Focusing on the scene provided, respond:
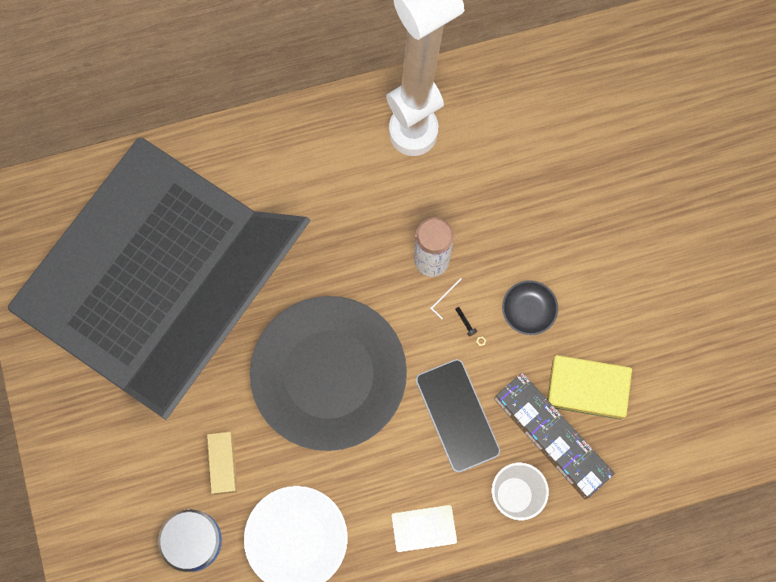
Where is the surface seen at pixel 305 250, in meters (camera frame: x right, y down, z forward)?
(-0.124, -0.060, 1.757)

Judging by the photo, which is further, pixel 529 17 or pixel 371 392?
pixel 529 17

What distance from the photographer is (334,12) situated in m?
2.879

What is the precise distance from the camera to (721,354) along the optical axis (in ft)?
5.633

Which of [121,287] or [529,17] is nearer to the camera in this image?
[121,287]

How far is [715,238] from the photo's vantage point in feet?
5.772

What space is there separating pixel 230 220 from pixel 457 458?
48.8 cm

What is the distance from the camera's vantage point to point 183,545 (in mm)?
1620

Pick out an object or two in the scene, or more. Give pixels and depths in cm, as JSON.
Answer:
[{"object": "can", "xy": [433, 246], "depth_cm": 161.8}, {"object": "phone", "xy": [457, 415], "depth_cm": 168.9}]

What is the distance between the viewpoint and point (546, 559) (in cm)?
256.4

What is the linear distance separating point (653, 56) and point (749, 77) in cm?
15.2

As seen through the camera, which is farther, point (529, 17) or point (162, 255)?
point (529, 17)

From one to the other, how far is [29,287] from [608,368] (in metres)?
0.856

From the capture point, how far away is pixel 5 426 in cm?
263.8

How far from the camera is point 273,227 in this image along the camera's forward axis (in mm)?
1651

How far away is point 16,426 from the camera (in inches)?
66.75

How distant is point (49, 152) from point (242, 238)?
1.249m

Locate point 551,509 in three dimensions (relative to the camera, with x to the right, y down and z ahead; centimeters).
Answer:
(23.2, 31.1, 166.4)
